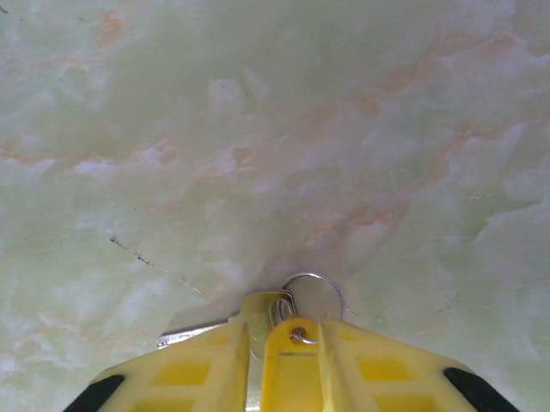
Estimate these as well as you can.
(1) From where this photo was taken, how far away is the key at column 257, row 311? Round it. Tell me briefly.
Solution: 12 centimeters.
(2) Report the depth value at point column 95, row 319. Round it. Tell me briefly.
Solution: Somewhere near 13 centimeters.
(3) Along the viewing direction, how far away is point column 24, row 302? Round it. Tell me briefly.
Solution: I'd say 13 centimeters.
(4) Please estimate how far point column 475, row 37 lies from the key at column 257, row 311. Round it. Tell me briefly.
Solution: Roughly 13 centimeters in a straight line.
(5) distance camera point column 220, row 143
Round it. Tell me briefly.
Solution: I'd say 13 centimeters.
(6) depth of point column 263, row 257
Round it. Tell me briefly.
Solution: 12 centimeters or so.
